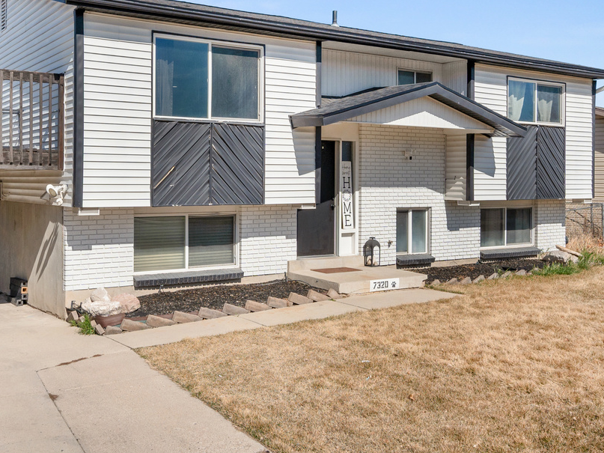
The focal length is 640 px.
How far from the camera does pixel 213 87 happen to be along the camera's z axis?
37.9ft

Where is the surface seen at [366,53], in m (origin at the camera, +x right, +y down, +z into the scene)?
(1.41, -4.00, 14.57)

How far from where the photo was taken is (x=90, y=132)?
403 inches

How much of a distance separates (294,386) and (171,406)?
4.45 feet

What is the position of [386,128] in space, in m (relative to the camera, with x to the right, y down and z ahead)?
(1.83, -2.27, 14.56)

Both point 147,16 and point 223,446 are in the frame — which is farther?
point 147,16

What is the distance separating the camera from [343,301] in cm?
1191

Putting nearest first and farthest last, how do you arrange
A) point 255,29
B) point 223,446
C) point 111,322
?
point 223,446 → point 111,322 → point 255,29

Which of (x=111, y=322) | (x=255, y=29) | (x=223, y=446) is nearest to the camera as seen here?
(x=223, y=446)

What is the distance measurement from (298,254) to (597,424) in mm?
8160

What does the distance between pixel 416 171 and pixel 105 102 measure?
7.82 meters

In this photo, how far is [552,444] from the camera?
5805mm

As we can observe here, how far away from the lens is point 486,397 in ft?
22.9

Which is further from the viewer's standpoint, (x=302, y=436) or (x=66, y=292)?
(x=66, y=292)

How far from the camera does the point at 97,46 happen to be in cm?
1014

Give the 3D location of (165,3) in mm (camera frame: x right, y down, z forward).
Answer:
(-2503, -4058, 11081)

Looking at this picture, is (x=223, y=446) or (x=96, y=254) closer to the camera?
(x=223, y=446)

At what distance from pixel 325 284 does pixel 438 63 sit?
22.3 feet

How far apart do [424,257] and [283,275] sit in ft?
13.2

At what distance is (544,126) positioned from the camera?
1688 cm

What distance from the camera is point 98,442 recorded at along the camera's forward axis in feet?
19.1

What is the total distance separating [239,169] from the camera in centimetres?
1189

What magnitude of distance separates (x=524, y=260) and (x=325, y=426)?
465 inches
